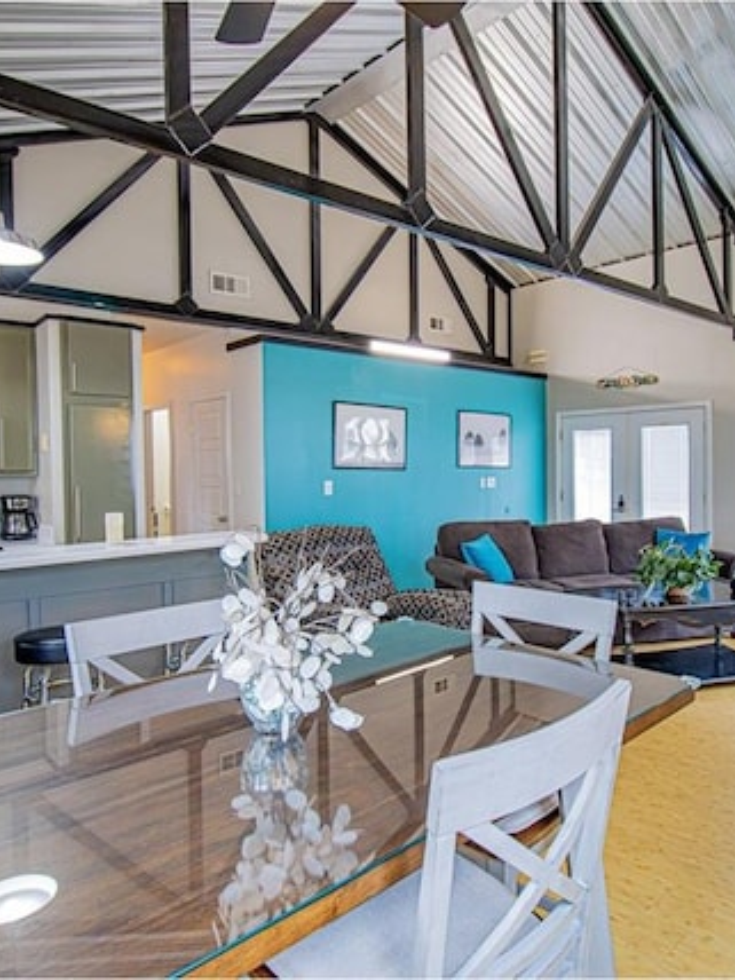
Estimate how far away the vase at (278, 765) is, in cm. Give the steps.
Edges: (239, 766), (308, 766)
Physical span ≈ 13.7 cm
Span in the image = 308 − 239 = 69 px
Focal length ≈ 710 px
Depth = focal length × physical span / span in the image = 710 × 13.7 / 69 = 141.0 cm
